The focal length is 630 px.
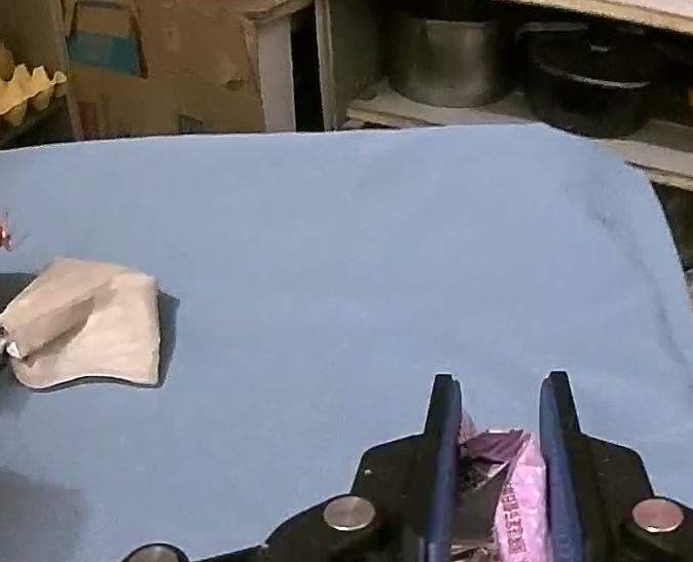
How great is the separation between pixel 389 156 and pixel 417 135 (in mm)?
36

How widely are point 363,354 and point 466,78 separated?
595 millimetres

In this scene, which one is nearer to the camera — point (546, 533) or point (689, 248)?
point (546, 533)

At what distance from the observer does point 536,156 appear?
402mm

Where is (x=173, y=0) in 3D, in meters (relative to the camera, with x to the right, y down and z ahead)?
(-0.221, -0.324, 0.690)

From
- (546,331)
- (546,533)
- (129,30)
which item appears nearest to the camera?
(546,533)

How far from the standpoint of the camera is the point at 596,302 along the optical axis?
0.963ft

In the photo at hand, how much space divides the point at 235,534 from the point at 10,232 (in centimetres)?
27.1

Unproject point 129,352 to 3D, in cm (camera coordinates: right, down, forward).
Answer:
(-10.3, 3.4, 28.5)

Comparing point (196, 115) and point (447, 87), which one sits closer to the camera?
point (196, 115)

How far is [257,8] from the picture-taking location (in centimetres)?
64.8

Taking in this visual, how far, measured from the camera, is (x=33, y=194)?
1.349 ft

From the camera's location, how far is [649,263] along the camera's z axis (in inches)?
13.77

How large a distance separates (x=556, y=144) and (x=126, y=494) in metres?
0.347

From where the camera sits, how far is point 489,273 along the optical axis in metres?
0.318

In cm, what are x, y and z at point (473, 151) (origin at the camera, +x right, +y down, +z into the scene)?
(8.4, -8.7, 41.3)

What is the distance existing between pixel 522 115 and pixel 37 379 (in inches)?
26.35

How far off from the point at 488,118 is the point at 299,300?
1.794 ft

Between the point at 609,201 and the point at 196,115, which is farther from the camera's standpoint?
the point at 196,115

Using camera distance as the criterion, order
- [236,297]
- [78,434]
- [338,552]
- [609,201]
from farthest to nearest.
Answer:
[609,201]
[236,297]
[78,434]
[338,552]

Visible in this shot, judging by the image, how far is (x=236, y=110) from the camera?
26.88 inches

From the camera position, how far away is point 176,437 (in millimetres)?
255

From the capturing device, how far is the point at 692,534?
0.066m
